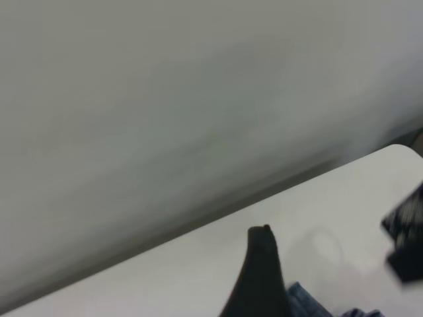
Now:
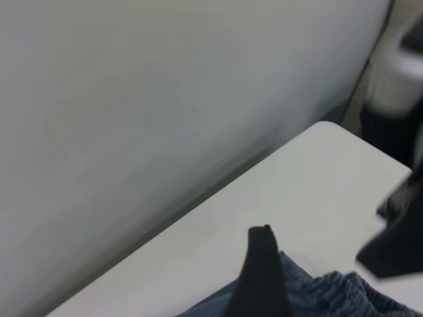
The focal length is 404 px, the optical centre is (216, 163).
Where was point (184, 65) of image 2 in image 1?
[272, 41]
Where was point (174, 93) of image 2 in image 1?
[254, 70]
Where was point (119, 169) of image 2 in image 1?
[181, 140]
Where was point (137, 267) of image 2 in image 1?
[177, 246]
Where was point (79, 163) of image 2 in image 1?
[144, 125]
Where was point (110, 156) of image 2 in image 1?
[175, 125]
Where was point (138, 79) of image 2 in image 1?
[223, 46]
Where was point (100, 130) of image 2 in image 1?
[172, 94]
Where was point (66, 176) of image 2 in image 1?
[128, 136]
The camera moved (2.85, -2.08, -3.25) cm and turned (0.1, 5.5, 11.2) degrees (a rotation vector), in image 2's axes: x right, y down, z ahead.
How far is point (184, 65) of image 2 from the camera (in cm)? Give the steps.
Match in image 1: (272, 41)
Lens distortion: small
Corrected for the turn = (272, 41) rotated by (-0.1, -5.5, -11.2) degrees = (209, 38)
Disparity in y = 38 − 65 = -27 px
Pixels from centre = 38 − 163 = -125 px
Depth = (focal length × move down − pixels from centre × move ahead) / disparity = (404 × (-2.08) − (-125) × (-3.25)) / (-27) = (-840.32 − 406.25) / (-27) = -1246.57 / (-27) = 46.2 cm
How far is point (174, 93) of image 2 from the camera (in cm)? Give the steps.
Match in image 1: (254, 70)
Lens distortion: small
Corrected for the turn = (254, 70) rotated by (-0.1, -5.5, -11.2) degrees = (197, 69)
Disparity in y = 69 − 93 = -24 px
Pixels from centre = 69 − 163 = -94 px
Depth = (focal length × move down − pixels from centre × move ahead) / disparity = (404 × (-2.08) − (-94) × (-3.25)) / (-24) = (-840.32 − 305.5) / (-24) = -1145.82 / (-24) = 47.7 cm
